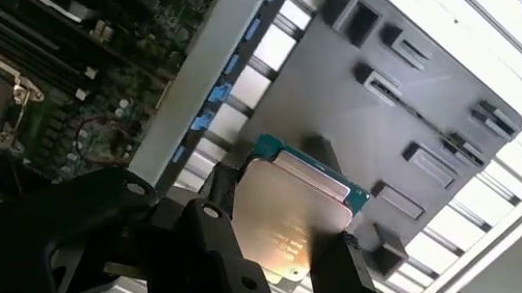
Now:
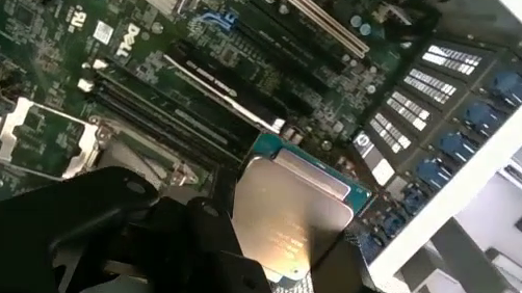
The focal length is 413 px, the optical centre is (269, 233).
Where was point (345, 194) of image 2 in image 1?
moved
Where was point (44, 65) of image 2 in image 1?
out of view
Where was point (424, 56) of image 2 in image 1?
out of view
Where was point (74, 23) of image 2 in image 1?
out of view
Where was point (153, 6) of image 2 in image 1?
out of view
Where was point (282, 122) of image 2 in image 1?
[81, 8]
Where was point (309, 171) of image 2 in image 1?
moved
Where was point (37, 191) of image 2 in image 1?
on the gripper
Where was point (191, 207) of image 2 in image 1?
on the gripper
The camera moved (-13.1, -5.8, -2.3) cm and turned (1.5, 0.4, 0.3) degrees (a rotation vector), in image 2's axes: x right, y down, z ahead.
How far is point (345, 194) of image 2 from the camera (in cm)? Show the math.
In image 1: it moved, so can't triangulate
Depth ≈ 14.1 cm
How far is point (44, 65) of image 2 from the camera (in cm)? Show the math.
In image 1: out of view, so can't triangulate
Depth ≈ 32.5 cm
